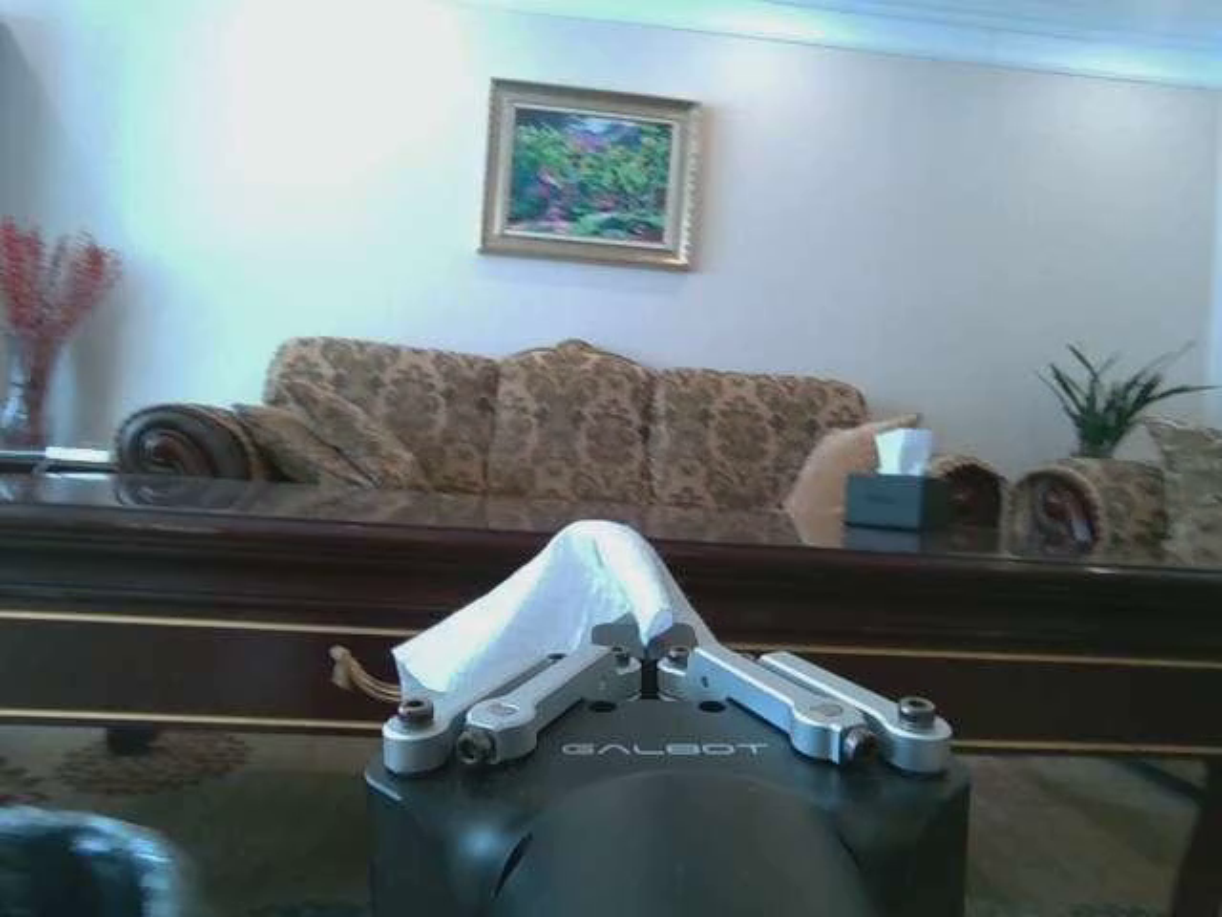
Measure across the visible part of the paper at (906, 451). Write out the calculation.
Actual size ~ 7.7 cm
Edge pixels: (879, 451), (930, 451)
Size in the image = 930 - 879 = 51 px
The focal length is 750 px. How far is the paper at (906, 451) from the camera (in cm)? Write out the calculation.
Depth = focal length * actual size / size in the image = 750 * 7.7 / 51 = 113.2 cm
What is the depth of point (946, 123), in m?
2.905
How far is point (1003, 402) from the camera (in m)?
2.885
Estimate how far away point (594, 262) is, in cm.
279.5
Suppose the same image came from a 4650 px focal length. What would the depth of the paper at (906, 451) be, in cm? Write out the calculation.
Depth = focal length * actual size / size in the image = 4650 * 7.7 / 51 = 702.1 cm
